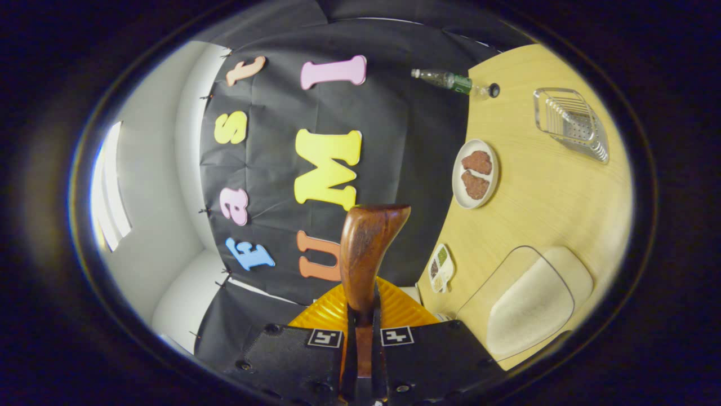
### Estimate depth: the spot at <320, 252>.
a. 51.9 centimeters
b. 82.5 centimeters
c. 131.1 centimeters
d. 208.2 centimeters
b.

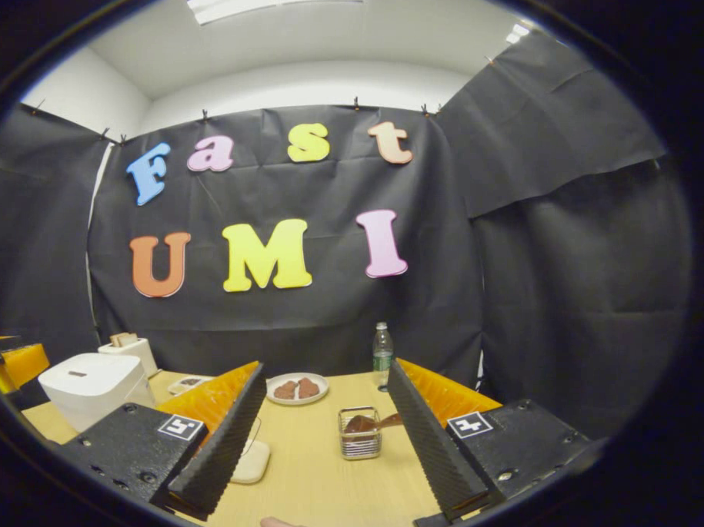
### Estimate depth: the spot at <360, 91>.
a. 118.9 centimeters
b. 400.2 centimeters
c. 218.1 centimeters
a.

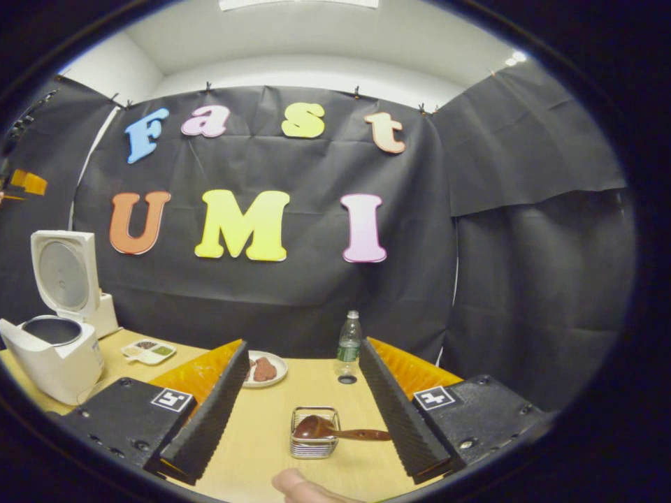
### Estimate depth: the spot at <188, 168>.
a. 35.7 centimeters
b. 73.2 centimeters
b.

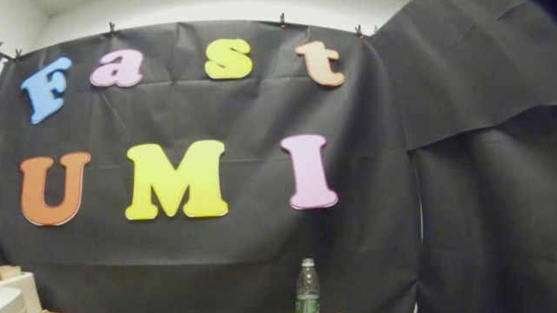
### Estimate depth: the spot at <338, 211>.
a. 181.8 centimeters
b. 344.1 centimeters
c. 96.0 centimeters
c.

